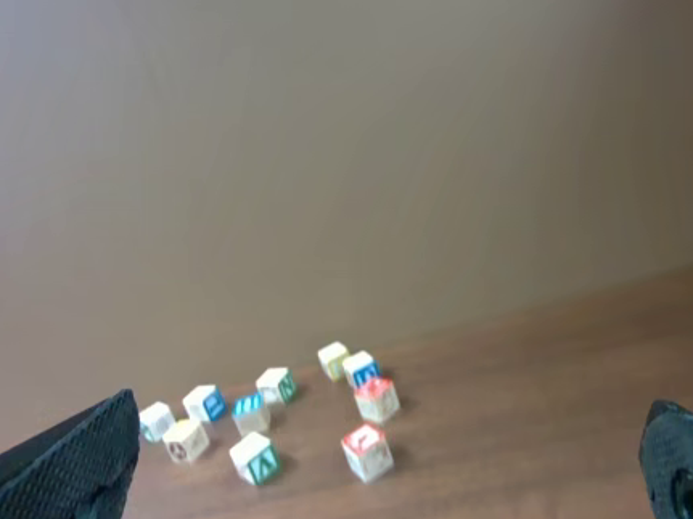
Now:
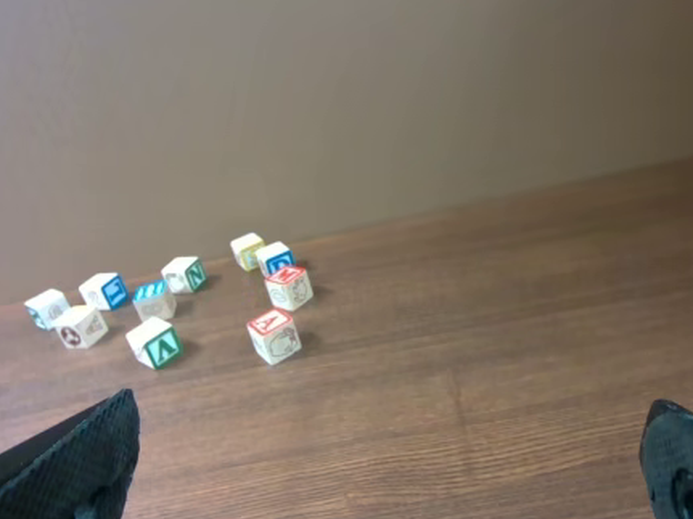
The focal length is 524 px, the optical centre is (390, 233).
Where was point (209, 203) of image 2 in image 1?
[297, 315]
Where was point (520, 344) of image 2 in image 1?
[612, 461]
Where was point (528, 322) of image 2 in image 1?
[618, 436]
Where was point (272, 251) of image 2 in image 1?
[358, 362]
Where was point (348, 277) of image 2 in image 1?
[431, 386]
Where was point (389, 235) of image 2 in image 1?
[468, 340]
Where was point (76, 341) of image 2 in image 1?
[182, 455]
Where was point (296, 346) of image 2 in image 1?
[388, 462]
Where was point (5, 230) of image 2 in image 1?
[119, 348]
